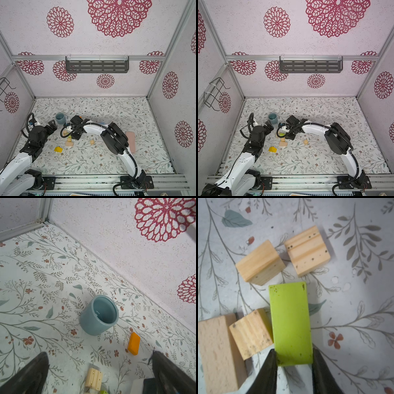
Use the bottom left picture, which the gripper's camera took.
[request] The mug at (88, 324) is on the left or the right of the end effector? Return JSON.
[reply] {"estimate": "left"}
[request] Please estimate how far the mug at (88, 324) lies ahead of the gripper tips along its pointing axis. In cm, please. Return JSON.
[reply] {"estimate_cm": 13.5}
